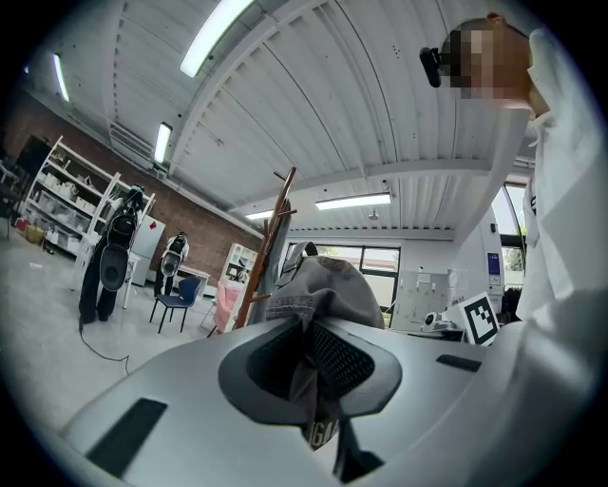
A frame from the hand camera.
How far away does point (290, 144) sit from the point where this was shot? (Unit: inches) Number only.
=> 71.6
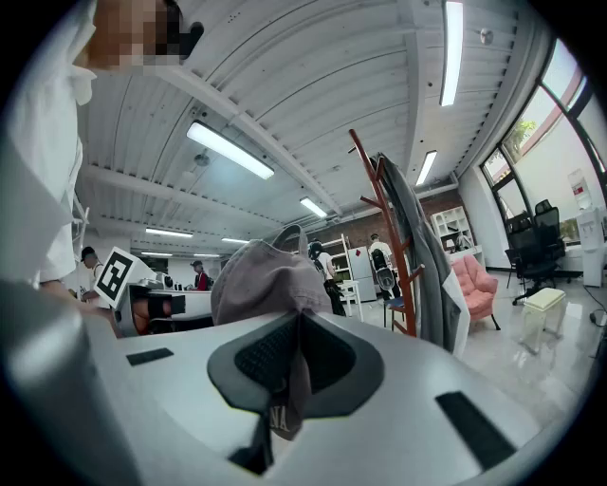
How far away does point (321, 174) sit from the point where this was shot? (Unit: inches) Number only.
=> 107.8
